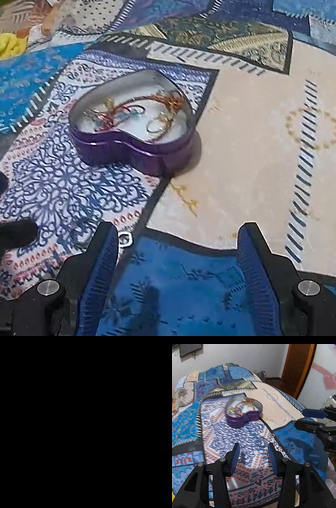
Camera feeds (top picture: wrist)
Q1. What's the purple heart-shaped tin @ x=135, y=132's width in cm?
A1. 9.7 cm

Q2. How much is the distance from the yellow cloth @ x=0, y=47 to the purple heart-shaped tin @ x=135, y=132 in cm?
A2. 63.3 cm

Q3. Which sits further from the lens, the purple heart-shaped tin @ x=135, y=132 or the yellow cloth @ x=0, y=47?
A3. The yellow cloth

